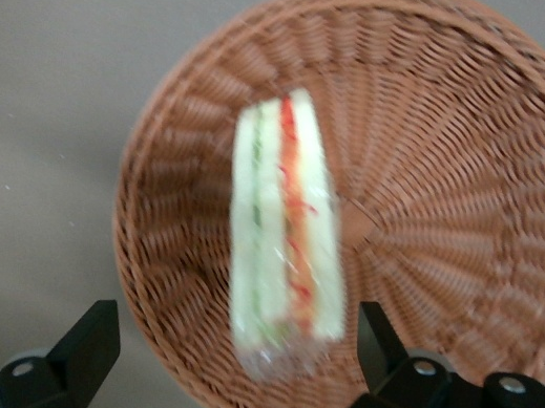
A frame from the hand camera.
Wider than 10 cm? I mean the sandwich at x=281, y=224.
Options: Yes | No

No

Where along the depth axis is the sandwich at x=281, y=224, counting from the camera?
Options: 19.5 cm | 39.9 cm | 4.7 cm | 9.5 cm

19.5 cm

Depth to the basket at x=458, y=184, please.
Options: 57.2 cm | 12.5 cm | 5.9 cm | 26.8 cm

26.8 cm

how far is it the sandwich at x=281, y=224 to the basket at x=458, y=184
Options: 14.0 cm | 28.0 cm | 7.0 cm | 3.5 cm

14.0 cm

